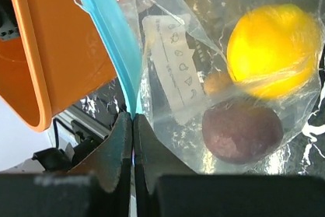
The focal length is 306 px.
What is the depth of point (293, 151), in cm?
31.7
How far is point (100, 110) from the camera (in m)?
0.617
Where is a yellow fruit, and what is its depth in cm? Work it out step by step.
Location: (274, 51)
Edge pixels: (226, 51), (319, 51)
Apparent size = 319 − 226 = 93 px
Actual size ≈ 6.7 cm
Distance = focal length × actual size ÷ apparent size = 306 × 6.7 ÷ 93 = 22.0 cm
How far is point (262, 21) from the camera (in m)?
0.219
